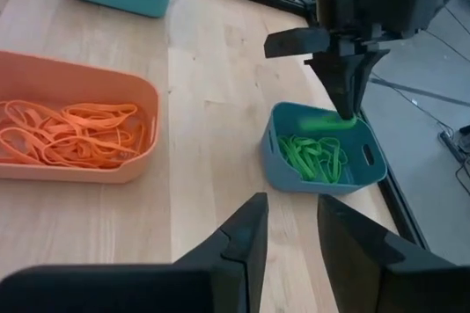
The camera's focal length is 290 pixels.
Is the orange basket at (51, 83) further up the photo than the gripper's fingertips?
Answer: yes
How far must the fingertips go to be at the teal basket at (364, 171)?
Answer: about 0.301 m
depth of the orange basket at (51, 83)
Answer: about 0.269 m
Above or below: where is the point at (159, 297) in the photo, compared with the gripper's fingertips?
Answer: below
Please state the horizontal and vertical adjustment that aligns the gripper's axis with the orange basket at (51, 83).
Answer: 0.216 m to the left, 0.026 m up
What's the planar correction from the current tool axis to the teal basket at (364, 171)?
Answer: 0.119 m to the right, 0.098 m down
